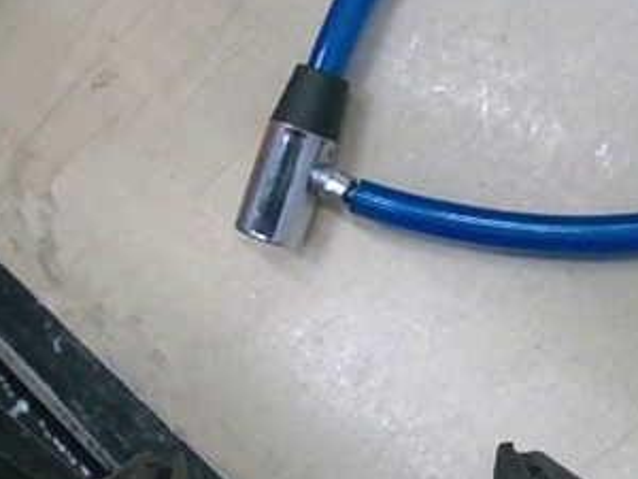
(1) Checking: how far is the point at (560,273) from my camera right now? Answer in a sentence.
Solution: The point at (560,273) lies at roughly 28.4 cm from the camera.
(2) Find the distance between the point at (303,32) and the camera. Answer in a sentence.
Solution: Looking through the camera, the point at (303,32) is about 33.7 cm away.
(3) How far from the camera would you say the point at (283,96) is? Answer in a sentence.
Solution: The distance between the lens and the point at (283,96) is 31.6 cm.
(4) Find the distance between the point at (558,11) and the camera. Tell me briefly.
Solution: The scene depth at the point at (558,11) is 29.1 cm.
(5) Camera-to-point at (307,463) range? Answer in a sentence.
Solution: The photo places the point at (307,463) at a depth of 32.4 cm.
